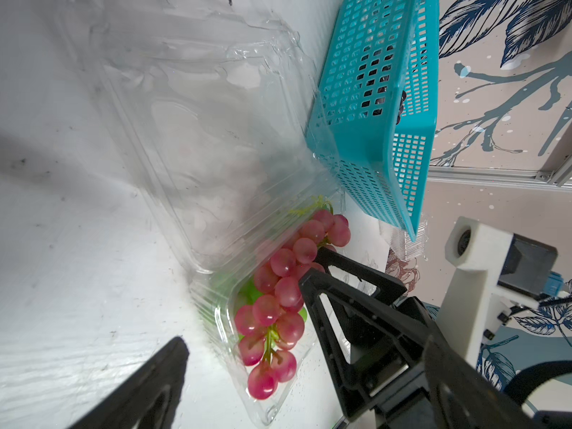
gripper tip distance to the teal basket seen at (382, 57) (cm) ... 23
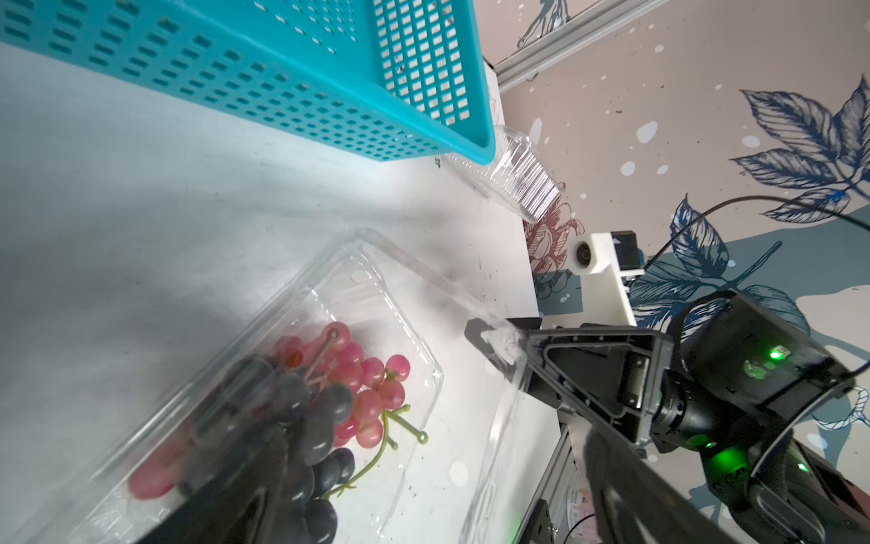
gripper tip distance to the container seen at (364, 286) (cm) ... 18
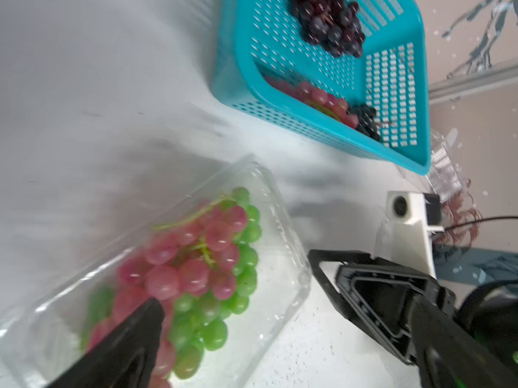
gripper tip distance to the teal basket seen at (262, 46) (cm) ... 28
